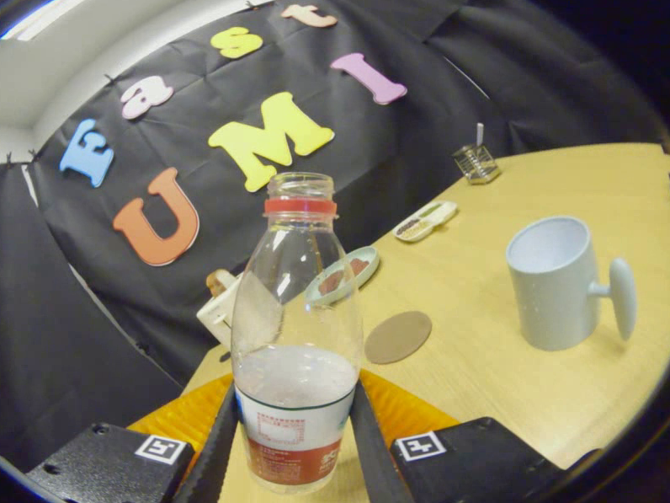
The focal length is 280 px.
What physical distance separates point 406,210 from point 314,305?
790 mm

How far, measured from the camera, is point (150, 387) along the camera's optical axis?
2.112 ft

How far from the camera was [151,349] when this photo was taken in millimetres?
770

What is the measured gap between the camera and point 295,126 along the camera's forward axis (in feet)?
2.59

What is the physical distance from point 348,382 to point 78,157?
1286 mm

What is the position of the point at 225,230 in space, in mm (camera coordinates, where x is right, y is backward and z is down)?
(-324, -778, -76)

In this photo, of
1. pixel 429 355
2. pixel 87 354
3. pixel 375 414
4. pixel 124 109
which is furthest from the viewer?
pixel 124 109

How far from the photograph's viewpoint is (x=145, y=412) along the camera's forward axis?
1.836ft

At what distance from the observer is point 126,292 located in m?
0.73

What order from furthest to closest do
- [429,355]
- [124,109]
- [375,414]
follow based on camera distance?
[124,109] > [429,355] > [375,414]

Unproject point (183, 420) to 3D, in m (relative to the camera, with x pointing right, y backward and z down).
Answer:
(-0.057, -0.077, 0.076)

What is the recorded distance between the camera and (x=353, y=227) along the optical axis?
0.81 meters

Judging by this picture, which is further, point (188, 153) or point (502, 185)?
point (188, 153)

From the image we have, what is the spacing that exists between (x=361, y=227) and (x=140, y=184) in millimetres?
753

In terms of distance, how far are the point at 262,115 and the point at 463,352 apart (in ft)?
2.95

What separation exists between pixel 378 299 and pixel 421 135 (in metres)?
0.71

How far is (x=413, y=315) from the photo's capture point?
1.070ft

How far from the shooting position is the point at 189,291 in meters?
0.78

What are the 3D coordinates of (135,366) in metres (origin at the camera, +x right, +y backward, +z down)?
(-0.641, -0.650, 0.429)

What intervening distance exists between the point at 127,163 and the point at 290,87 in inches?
25.79

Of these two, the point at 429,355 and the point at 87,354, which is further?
the point at 87,354

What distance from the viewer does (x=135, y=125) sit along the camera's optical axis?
0.72 meters

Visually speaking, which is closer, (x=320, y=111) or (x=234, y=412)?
(x=234, y=412)
